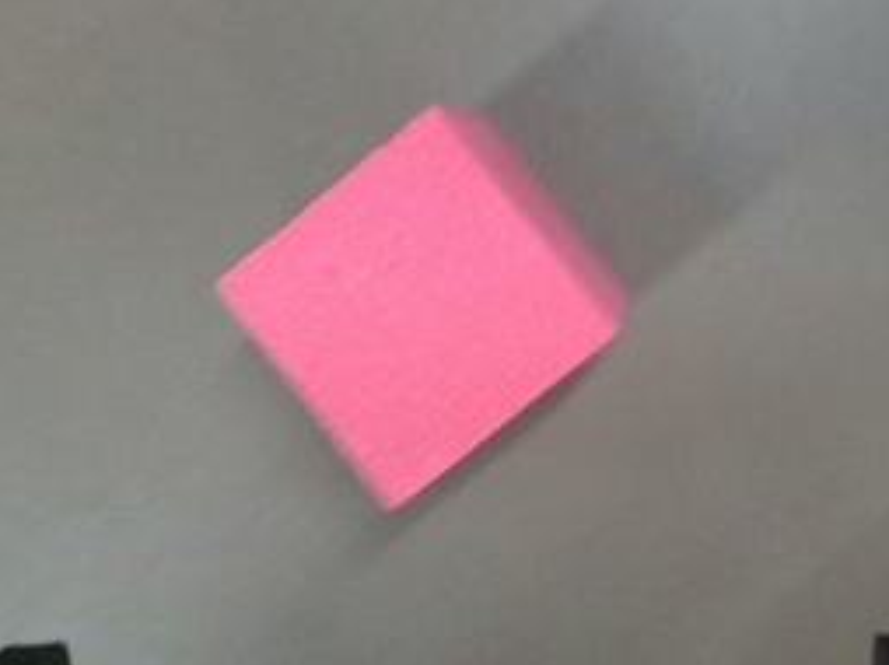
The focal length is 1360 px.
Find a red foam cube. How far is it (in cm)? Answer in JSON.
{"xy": [435, 292], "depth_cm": 27.6}
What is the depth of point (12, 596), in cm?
34.5
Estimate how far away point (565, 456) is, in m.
0.334
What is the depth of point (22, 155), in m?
0.345
